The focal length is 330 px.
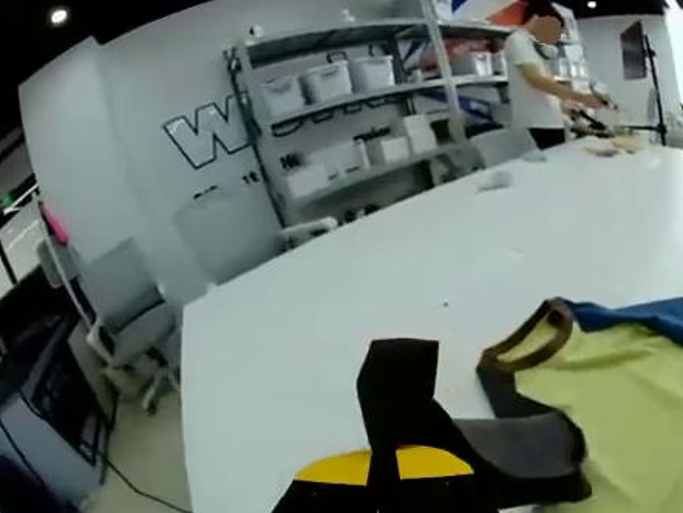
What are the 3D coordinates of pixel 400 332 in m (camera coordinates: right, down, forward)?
(0.091, 0.117, 0.491)

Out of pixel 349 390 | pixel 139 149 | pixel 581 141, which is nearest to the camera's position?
pixel 349 390

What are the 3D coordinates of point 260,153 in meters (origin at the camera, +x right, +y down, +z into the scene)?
(-0.652, -0.819, 2.473)

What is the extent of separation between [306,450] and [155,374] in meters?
2.066

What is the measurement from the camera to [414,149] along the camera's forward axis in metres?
2.444

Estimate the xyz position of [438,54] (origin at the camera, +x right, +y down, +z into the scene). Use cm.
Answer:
(70.0, -163.5, 218.6)

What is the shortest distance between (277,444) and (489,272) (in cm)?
46.1

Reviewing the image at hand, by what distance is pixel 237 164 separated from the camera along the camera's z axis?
243.5 cm

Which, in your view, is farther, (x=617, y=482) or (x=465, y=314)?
(x=465, y=314)

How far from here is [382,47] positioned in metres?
2.698

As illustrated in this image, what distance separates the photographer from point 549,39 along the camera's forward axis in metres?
1.280

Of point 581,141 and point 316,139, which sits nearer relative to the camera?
point 581,141

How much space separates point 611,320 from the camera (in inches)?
12.74

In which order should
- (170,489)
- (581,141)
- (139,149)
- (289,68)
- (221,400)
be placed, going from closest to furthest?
(221,400)
(170,489)
(581,141)
(139,149)
(289,68)

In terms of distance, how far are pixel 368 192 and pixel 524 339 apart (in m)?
2.569

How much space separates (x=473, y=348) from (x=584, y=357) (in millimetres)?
155

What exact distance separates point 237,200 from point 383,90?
1.337 meters

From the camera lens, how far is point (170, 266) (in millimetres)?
2320

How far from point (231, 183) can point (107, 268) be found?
3.832 feet

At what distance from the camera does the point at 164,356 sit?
1.883 m

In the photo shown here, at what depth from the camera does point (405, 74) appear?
2.800 metres

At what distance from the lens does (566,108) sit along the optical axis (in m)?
1.479
